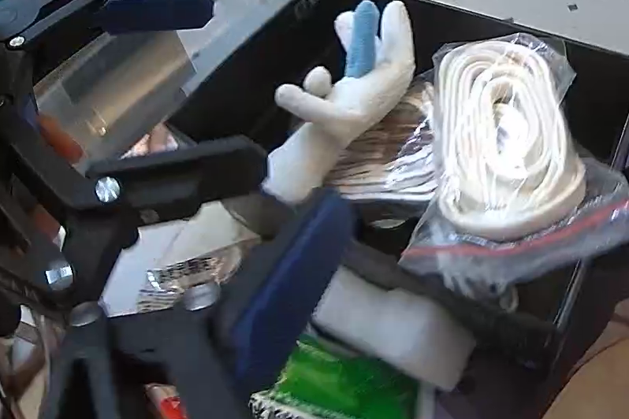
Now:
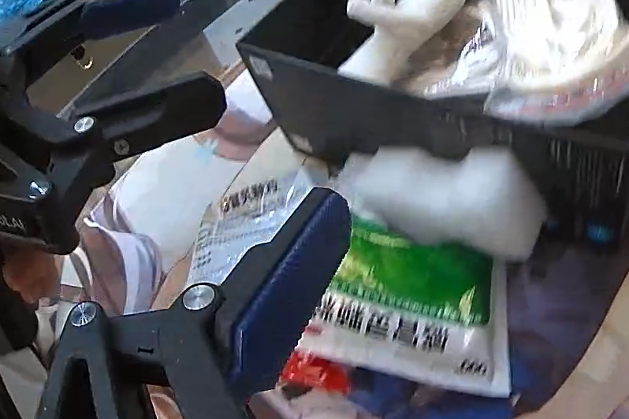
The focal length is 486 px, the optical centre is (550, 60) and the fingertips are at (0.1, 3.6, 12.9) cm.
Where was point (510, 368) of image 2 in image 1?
out of view
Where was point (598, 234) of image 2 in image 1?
[528, 364]
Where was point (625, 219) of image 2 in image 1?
[555, 357]
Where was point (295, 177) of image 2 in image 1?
[231, 253]
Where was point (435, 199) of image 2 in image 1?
[363, 319]
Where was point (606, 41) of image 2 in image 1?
[550, 184]
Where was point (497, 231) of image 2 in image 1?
[422, 364]
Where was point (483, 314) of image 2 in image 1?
out of view
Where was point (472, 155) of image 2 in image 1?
[399, 289]
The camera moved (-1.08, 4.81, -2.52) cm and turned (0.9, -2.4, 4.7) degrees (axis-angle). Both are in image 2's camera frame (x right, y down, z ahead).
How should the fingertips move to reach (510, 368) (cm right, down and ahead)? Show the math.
Match in image 1: out of view, so can't triangulate
Depth by eye ≈ 15.2 cm
Right of the camera ≈ -1.4 cm
Down from the camera ≈ 11.3 cm
From the fingertips = (right, down, depth) - fingertips = (-1.4, 11.3, 15.2) - (0.1, 3.6, 12.9) = (-1.5, 7.7, 2.3) cm
Would closing now pinch that exact spot? no
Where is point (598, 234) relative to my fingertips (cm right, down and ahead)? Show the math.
Match in image 1: (528, 364)
Lens distortion: too large to triangulate
Depth by eye ≈ 17.7 cm
Right of the camera ≈ 1.9 cm
Down from the camera ≈ 6.7 cm
From the fingertips = (right, down, depth) - fingertips = (1.9, 6.7, 17.7) - (0.1, 3.6, 12.9) = (1.8, 3.1, 4.8) cm
Would closing now pinch that exact spot? no
